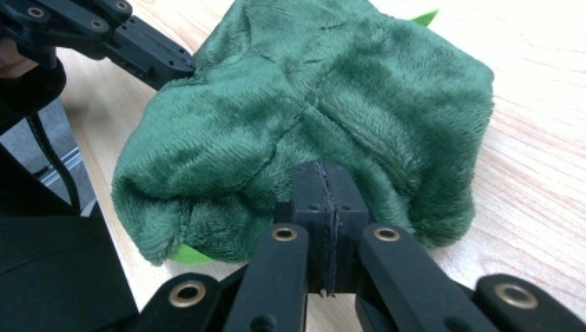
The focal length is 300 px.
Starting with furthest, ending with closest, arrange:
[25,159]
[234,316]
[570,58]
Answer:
[25,159]
[570,58]
[234,316]

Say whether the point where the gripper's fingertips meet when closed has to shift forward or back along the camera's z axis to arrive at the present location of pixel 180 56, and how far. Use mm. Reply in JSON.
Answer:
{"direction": "forward", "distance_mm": 48}

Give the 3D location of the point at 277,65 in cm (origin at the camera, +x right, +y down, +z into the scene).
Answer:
(-0.6, -3.8, 11.6)

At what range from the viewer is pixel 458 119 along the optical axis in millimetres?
110

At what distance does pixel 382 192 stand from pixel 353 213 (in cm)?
2.8

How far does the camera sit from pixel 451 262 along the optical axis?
12.3cm

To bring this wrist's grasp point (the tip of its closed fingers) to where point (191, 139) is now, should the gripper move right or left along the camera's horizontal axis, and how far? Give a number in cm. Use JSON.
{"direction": "left", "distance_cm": 4.8}

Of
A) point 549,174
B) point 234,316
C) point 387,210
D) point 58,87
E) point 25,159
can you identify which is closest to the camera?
point 234,316

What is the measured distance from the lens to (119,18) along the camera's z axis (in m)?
0.149

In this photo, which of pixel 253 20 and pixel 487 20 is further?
pixel 487 20

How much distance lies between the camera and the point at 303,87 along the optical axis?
12.2cm

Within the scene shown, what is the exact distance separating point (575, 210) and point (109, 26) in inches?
8.85

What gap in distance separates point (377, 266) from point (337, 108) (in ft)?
0.241

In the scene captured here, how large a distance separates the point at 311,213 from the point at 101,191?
0.182 meters

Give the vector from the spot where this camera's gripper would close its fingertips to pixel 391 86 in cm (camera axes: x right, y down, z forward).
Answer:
(3.1, -3.8, 0.7)

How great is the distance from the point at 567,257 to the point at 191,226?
0.139 metres

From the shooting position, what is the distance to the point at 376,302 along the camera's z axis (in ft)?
0.210

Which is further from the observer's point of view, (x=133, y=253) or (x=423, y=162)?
(x=133, y=253)

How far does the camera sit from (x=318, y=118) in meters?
0.108

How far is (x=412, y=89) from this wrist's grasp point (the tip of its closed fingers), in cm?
5.2

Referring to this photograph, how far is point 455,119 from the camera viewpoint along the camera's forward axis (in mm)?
110

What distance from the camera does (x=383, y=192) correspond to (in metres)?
0.100

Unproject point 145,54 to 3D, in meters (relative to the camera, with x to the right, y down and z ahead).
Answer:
(-0.073, -0.055, 0.149)

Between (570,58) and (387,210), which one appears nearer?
(387,210)

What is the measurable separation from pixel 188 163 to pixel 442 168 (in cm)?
9.4

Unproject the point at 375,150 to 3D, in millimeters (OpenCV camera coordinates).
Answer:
(29, -5, 104)

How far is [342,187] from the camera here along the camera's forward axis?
0.087 metres
